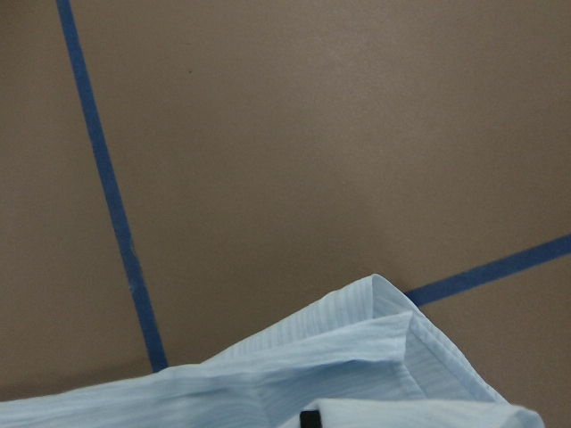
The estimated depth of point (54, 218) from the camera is 263 millimetres.
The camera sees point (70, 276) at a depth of 254 millimetres.
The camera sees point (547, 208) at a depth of 221 millimetres.
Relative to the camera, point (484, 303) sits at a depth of 224 millimetres.
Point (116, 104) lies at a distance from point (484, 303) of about 258 millimetres.
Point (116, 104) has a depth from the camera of 276 millimetres.
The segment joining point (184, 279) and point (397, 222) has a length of 129 millimetres.
